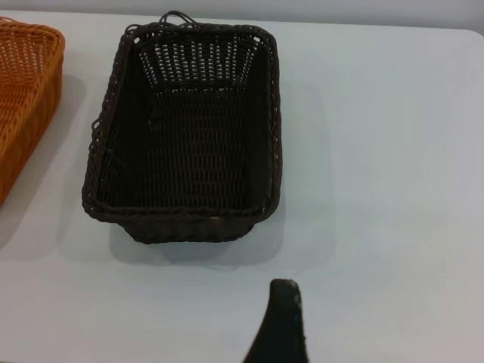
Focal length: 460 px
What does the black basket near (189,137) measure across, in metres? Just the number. 0.198
